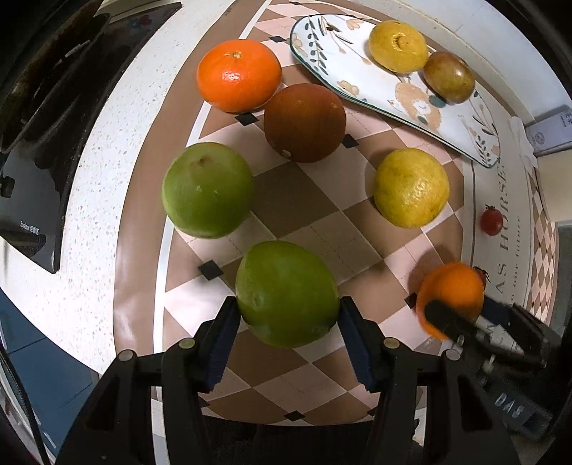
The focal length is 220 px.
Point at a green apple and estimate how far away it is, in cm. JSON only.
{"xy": [286, 291], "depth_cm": 9.3}
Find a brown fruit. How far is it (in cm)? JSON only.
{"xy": [304, 117], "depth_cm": 10.6}
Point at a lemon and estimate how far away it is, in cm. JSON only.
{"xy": [412, 183], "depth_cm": 11.4}
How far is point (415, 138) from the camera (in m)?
0.167
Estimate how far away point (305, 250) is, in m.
0.108
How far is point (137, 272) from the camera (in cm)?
13.8
